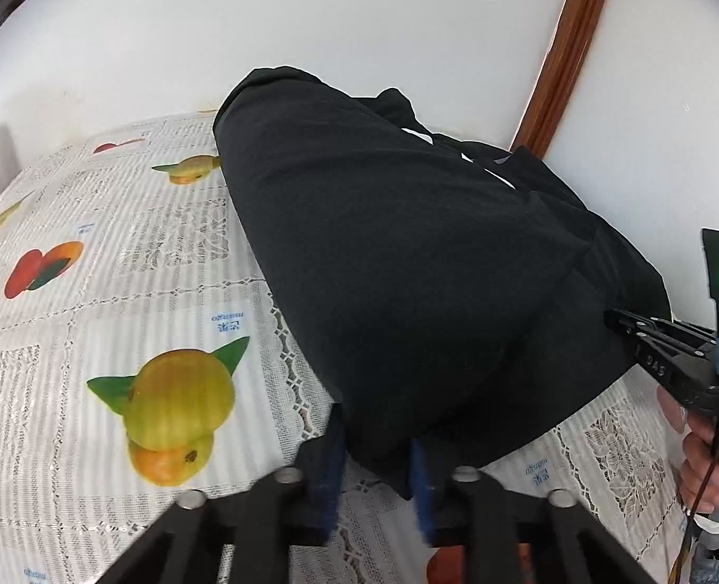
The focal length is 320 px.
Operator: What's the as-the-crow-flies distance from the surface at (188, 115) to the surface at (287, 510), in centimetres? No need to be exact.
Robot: around 53 centimetres
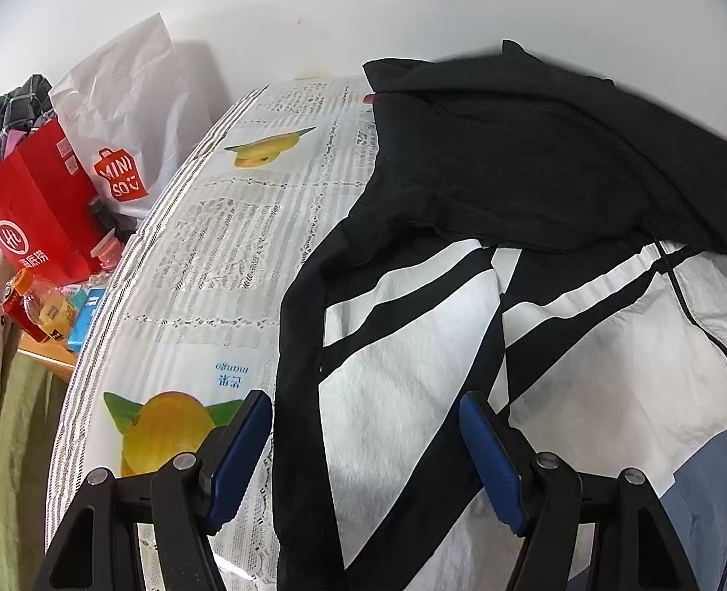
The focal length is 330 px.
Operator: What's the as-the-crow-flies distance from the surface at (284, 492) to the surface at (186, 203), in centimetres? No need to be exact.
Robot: around 22 centimetres
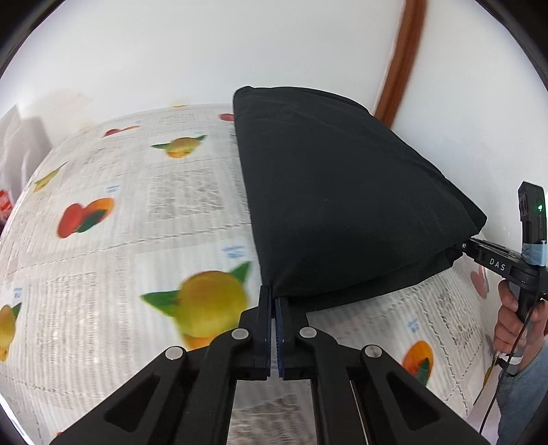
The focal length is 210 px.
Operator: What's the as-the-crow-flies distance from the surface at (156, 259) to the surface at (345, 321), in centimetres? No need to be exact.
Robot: around 15 centimetres
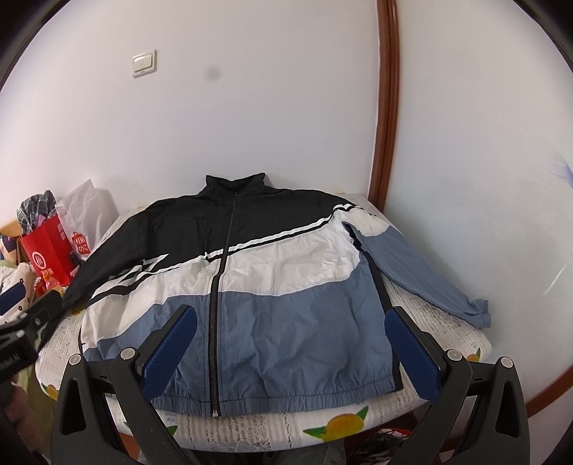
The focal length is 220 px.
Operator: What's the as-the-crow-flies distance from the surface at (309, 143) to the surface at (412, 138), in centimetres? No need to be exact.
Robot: around 34 centimetres
